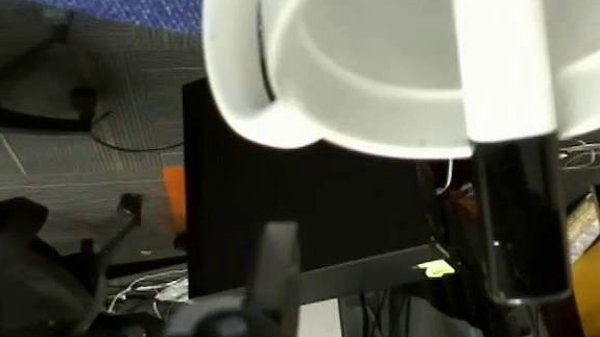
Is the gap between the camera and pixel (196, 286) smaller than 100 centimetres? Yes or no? no
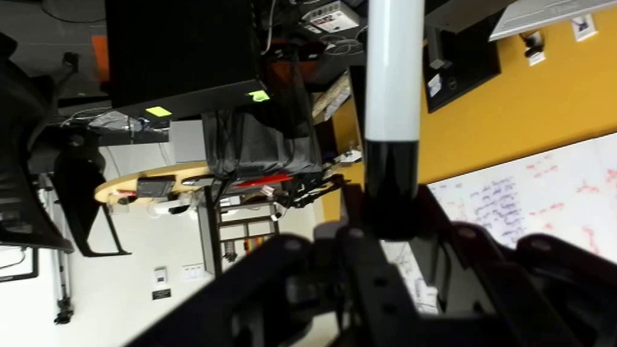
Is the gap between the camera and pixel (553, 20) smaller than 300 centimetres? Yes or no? yes
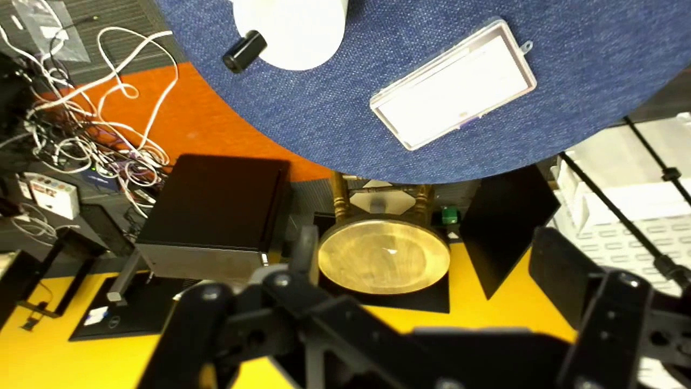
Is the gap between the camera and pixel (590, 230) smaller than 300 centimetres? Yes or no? yes
